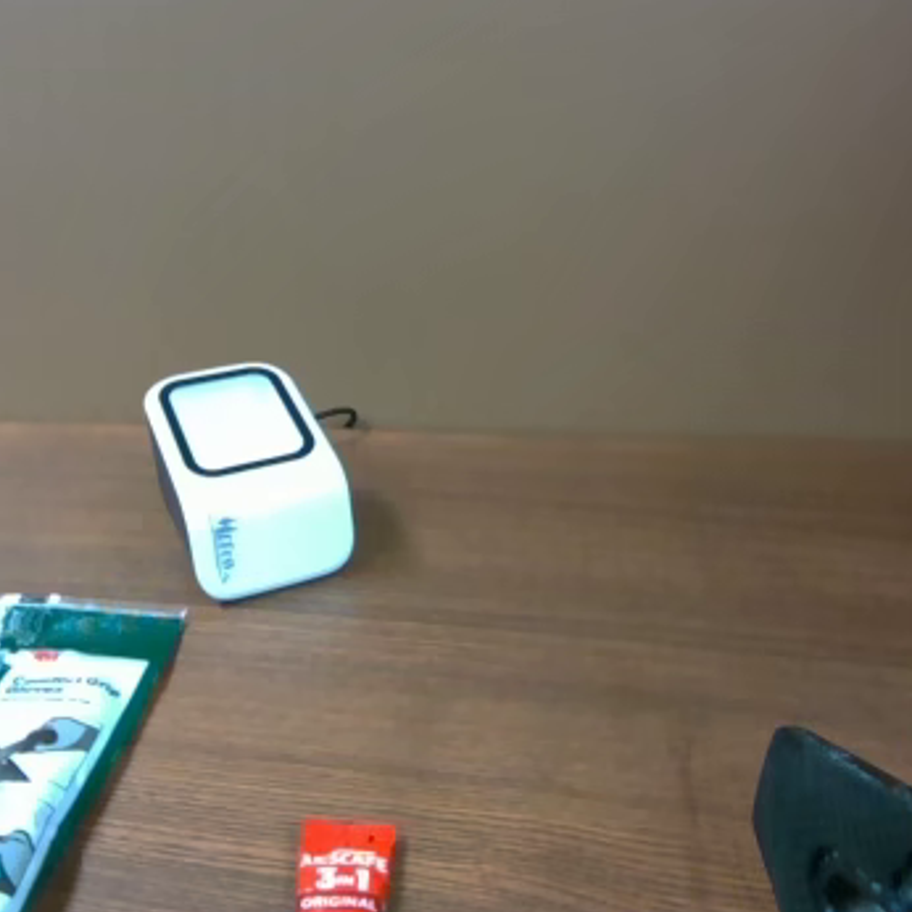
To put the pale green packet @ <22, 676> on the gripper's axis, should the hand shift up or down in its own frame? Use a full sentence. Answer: To aim directly at the pale green packet @ <22, 676>, the end effector must shift, in its own frame, down.
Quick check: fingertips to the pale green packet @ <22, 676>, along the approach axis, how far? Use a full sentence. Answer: In the pointing direction, the distance still to close between the jaws and the pale green packet @ <22, 676> is 23.4 cm.
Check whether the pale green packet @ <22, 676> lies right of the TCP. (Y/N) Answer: N
